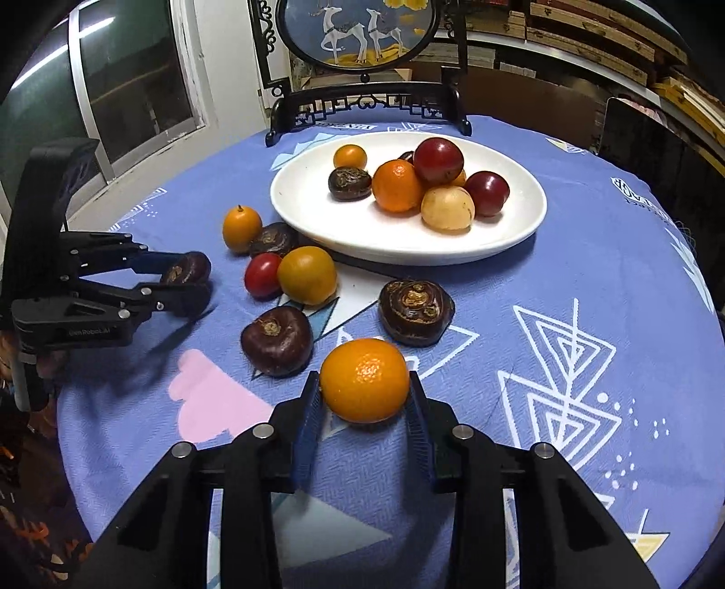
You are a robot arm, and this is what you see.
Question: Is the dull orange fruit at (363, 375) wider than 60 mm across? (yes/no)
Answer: no

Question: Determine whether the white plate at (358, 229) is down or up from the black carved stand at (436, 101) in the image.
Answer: down

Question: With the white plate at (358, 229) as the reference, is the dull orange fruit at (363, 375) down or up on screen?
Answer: down

